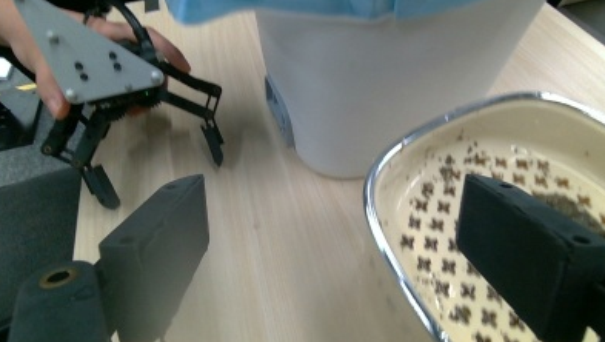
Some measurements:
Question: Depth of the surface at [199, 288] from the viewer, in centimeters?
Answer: Depth: 25.2 centimeters.

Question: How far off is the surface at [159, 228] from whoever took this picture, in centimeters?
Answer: About 7.0 centimeters.

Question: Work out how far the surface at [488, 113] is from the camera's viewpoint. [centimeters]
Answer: Depth: 18.0 centimeters.

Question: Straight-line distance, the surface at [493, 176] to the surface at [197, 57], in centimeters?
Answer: The distance is about 35.5 centimeters.

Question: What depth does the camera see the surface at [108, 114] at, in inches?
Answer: It's roughly 10.6 inches from the lens.

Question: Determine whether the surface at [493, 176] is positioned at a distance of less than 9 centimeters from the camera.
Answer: no

